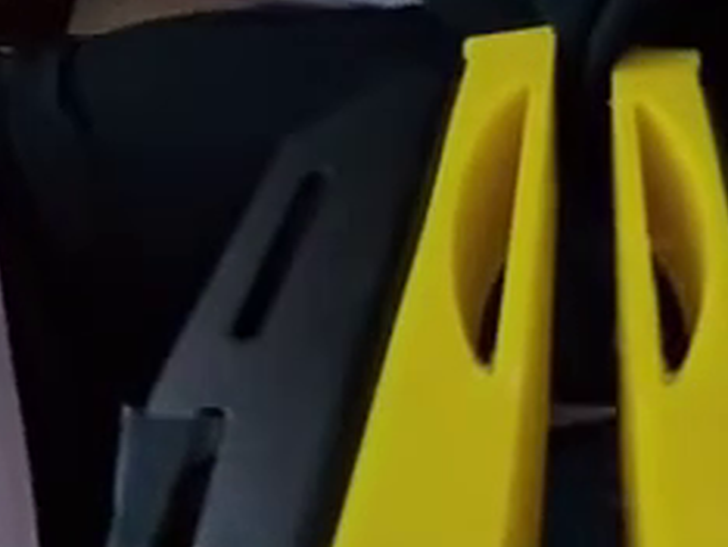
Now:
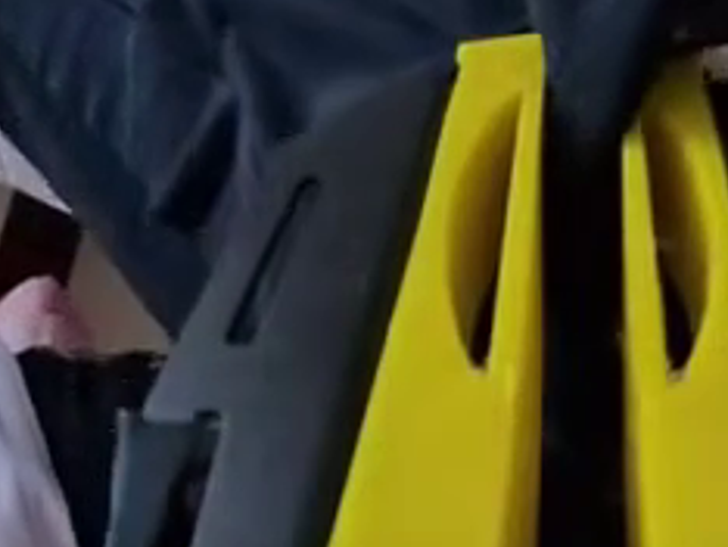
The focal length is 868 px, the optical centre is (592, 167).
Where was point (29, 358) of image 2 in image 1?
out of view
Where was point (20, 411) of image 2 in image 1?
out of view
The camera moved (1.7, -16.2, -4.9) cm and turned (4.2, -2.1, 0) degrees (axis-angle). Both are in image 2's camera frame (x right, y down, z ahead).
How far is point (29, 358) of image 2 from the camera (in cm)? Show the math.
In image 1: out of view, so can't triangulate
Depth: about 50.4 cm
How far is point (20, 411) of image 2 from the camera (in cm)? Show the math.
In image 1: out of view, so can't triangulate
Depth: about 44.9 cm
